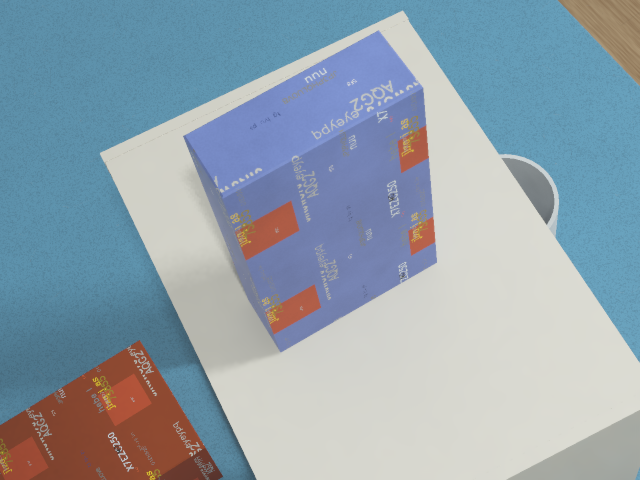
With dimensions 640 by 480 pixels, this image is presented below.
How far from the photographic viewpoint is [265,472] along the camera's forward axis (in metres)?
0.603

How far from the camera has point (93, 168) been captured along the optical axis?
3.435ft

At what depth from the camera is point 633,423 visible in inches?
24.04

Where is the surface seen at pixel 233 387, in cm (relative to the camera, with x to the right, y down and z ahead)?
(-4.3, 7.3, 62.6)

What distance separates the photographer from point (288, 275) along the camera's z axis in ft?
1.871

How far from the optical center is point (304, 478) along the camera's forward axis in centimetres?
60.0

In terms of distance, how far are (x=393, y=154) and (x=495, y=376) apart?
5.51 inches

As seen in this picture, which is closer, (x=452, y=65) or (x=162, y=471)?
(x=162, y=471)

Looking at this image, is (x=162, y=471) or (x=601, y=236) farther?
(x=601, y=236)

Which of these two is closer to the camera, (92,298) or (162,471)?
(162,471)

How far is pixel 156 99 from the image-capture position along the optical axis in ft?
3.517

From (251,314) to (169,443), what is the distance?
0.244 m

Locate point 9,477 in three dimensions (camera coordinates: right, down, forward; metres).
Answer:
(-0.212, 0.162, 0.857)

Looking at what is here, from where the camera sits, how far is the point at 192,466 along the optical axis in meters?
0.864

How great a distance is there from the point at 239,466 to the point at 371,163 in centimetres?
43.7

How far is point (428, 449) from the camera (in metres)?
0.599

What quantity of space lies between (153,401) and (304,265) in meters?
0.334

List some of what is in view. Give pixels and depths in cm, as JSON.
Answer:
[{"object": "box", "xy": [323, 188], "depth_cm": 52.6}]
